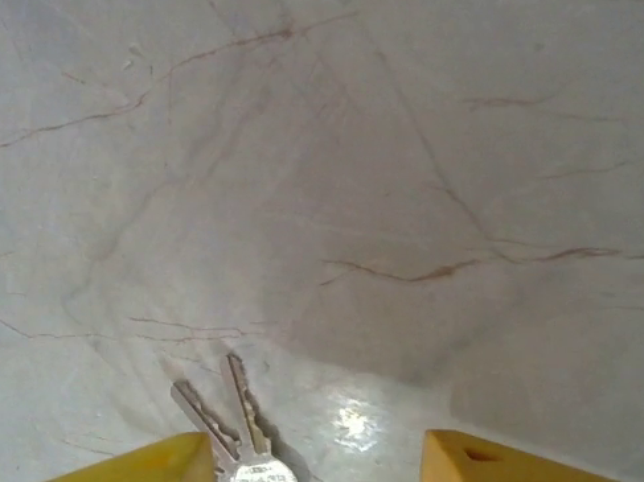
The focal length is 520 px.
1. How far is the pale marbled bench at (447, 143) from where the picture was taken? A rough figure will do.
roughly 4 in
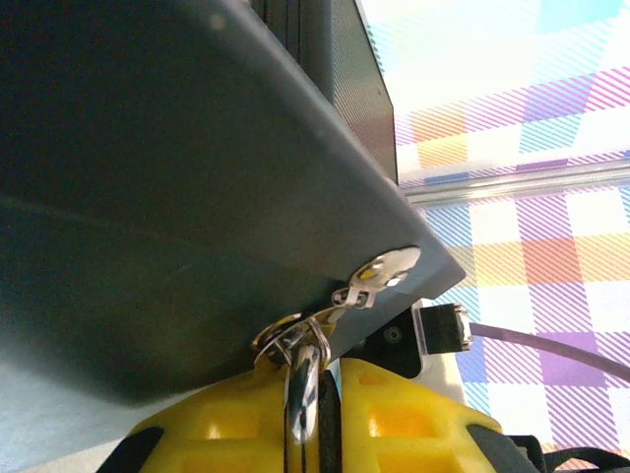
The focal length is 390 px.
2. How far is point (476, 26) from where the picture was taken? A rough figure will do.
roughly 19 in
